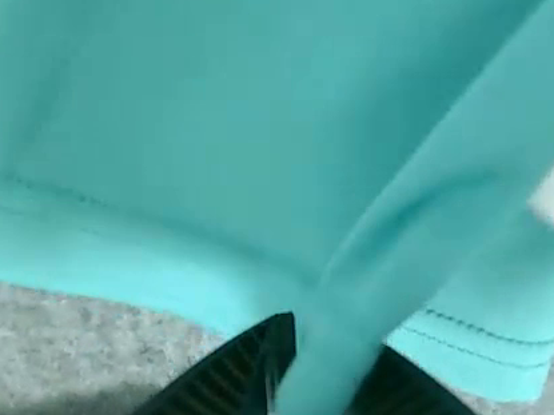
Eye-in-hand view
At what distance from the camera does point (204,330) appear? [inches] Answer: Around 6.3 in
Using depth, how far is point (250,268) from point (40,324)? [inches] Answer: Around 2.5 in
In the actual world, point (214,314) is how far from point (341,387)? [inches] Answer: Around 1.7 in
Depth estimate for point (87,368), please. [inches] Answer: Around 6.6 in
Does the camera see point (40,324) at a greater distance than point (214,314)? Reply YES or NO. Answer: YES
